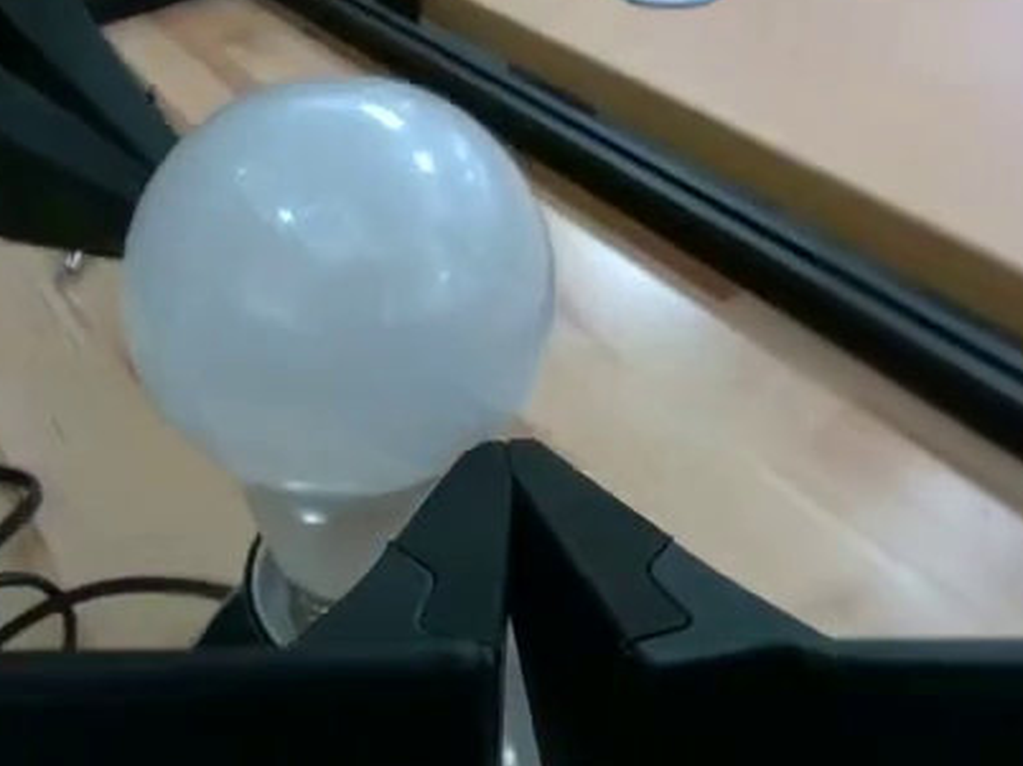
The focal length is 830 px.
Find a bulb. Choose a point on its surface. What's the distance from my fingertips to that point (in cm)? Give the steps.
Where the fingertips would meet: pixel (527, 476), depth ≈ 10.9 cm
Bulb: pixel (339, 253), depth ≈ 9.8 cm
Forward = object depth − fingertip depth = 9.8 − 10.9 = -1.1 cm
Right of the fingertips ≈ -2.3 cm
Down from the fingertips ≈ -2.8 cm
Total distance = √(forward² + right² + down²) = √((-1.1)² + (-2.3)² + (-2.8)²) = 3.8 cm
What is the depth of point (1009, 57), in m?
0.411
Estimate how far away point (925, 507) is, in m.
0.236
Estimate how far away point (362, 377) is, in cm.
10.2
